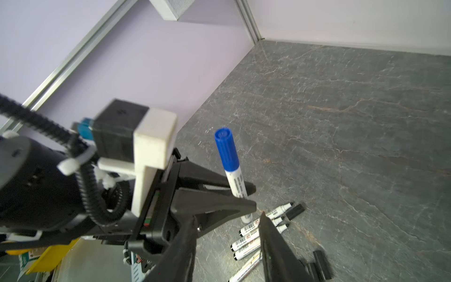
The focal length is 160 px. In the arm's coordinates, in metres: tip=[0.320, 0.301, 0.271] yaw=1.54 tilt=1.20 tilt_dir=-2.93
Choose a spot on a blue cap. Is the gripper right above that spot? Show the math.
Blue cap: pixel (223, 135)
Where the gripper would land: (307, 251)
Gap right in the picture ≈ 0.008 m, after correcting for the viewing angle (in raw pixels, the point is left of the landing spot)
Gap up in the picture ≈ 0.049 m
Picture right, in the arm's axes = (cos(yaw), sin(yaw)) = (cos(1.54), sin(1.54)) = (0.031, 1.000)
Picture up, in the arm's axes = (-sin(yaw), cos(yaw)) = (-1.000, 0.031)
Move = gap right · picture right + gap up · picture up = 0.008 · (0.031, 1.000) + 0.049 · (-1.000, 0.031) = (-0.049, 0.010) m
New position = tip + move = (0.320, 0.301) + (-0.049, 0.010) = (0.271, 0.311) m
Length of the move = √((-0.049)² + 0.010²) = 0.050 m
Lined up (within 0.02 m)? 0.050 ≥ 0.02, so no
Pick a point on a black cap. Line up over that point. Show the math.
Black cap: pixel (296, 210)
Where the gripper would land: (307, 251)
Gap right in the picture ≈ 0.001 m
Gap up in the picture ≈ 0.058 m
Picture right, in the arm's axes = (cos(yaw), sin(yaw)) = (cos(1.54), sin(1.54)) = (0.031, 1.000)
Picture up, in the arm's axes = (-sin(yaw), cos(yaw)) = (-1.000, 0.031)
Move = gap right · picture right + gap up · picture up = 0.001 · (0.031, 1.000) + 0.058 · (-1.000, 0.031) = (-0.058, 0.003) m
New position = tip + move = (0.320, 0.301) + (-0.058, 0.003) = (0.262, 0.304) m
Length of the move = √((-0.058)² + 0.003²) = 0.058 m
Already lined up (within 0.02 m)? 0.058 ≥ 0.02, so no
